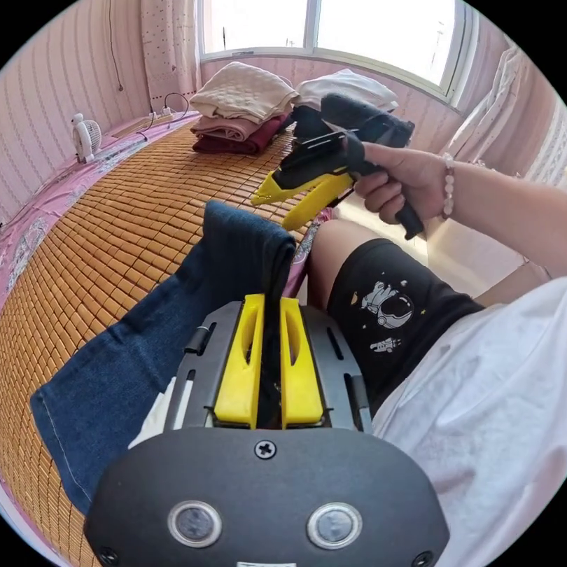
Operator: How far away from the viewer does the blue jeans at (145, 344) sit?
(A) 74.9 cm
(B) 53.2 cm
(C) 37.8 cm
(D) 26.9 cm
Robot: D
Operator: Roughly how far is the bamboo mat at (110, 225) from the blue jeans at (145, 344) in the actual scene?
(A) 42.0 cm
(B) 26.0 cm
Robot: A
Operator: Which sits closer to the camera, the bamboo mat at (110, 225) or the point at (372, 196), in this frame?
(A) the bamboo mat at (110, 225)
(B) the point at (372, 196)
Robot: B
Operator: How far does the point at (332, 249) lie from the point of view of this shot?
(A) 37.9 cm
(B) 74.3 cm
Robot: A
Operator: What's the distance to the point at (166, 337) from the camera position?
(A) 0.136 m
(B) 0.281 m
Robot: B
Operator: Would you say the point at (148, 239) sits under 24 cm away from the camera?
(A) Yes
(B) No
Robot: B
